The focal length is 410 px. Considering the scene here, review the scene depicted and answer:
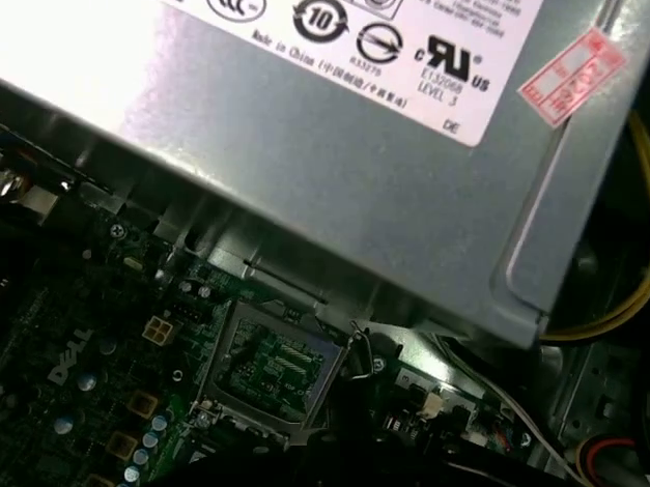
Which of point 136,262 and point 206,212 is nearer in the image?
point 206,212

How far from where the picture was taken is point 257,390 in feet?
0.589

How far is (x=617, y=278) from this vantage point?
20.3cm

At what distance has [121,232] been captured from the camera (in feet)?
0.612

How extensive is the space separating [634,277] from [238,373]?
0.196 meters

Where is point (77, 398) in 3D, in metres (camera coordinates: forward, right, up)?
(0.175, -0.107, -0.067)

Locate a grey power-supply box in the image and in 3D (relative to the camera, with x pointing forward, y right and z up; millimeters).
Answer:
[335, 127], at (50, 1, 14)

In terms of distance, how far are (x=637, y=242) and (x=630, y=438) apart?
0.326 ft

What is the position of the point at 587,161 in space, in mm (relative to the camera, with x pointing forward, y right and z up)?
(51, 33, 10)

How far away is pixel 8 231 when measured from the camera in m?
0.150

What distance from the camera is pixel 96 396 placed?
0.175 metres

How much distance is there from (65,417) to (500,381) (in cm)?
19.0

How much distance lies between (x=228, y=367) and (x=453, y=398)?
0.332 feet

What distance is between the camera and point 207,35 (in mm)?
52

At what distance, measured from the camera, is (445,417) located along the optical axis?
0.578 ft

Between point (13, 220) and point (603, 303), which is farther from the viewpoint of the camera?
point (603, 303)

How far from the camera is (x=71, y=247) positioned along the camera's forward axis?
0.175 m
